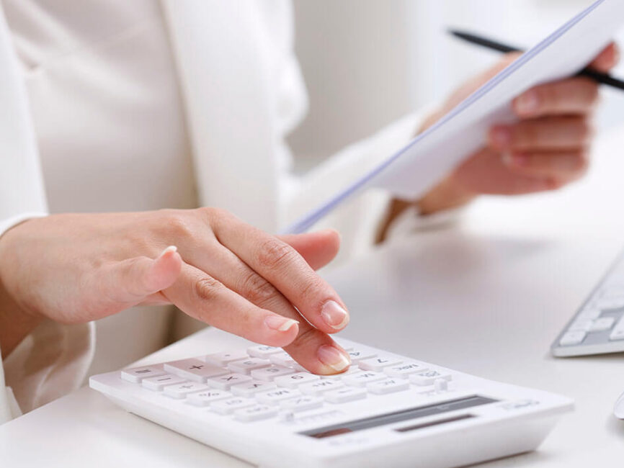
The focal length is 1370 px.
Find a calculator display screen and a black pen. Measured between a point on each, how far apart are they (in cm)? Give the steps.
Calculator display screen: pixel (405, 417), depth ~ 47.4 cm
Black pen: pixel (581, 73), depth ~ 85.8 cm
Offset in the image plane ~ 19.6 cm
Depth offset = 85.8 - 47.4 = 38.4 cm
Total distance = sqrt(offset in the image plane**2 + depth offset**2) = sqrt(19.6**2 + 38.4**2) = 43.1 cm
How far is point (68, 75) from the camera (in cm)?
77.1
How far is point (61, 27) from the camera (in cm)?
76.8
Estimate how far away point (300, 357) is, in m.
0.535
